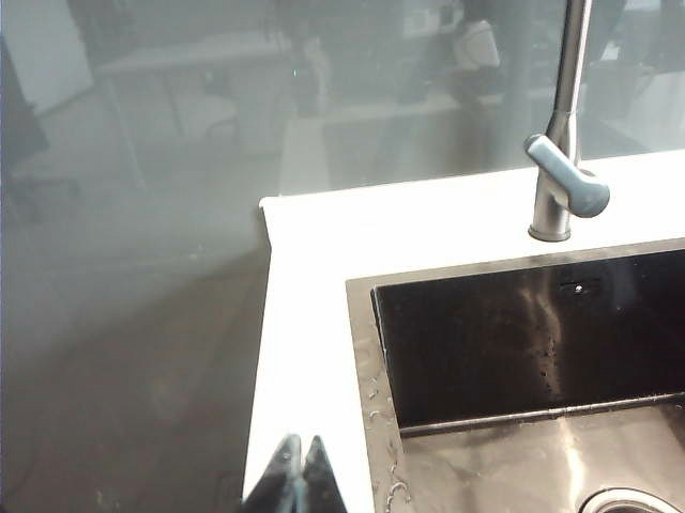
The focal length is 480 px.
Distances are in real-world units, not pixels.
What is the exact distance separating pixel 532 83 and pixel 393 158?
180mm

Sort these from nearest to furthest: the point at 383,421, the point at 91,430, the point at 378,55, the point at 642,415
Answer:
the point at 383,421
the point at 378,55
the point at 642,415
the point at 91,430

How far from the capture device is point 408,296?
507 millimetres

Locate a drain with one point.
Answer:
(632,500)

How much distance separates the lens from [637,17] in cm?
54.0

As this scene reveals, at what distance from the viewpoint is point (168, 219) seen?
605mm

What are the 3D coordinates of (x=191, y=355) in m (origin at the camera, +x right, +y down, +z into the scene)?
(-0.234, 0.142, 0.709)

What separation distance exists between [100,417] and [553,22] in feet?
2.68

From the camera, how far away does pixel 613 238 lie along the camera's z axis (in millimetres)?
547

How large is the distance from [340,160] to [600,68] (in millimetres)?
319

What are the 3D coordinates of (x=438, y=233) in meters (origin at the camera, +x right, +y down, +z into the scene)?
(0.107, -0.030, 0.597)

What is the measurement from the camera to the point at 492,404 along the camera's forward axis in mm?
587

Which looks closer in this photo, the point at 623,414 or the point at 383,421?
the point at 383,421

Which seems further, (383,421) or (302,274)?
(302,274)

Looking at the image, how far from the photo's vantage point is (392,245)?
583mm

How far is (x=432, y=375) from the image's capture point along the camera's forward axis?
0.56 meters

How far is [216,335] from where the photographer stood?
695 mm

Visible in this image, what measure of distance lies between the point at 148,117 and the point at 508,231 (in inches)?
17.18
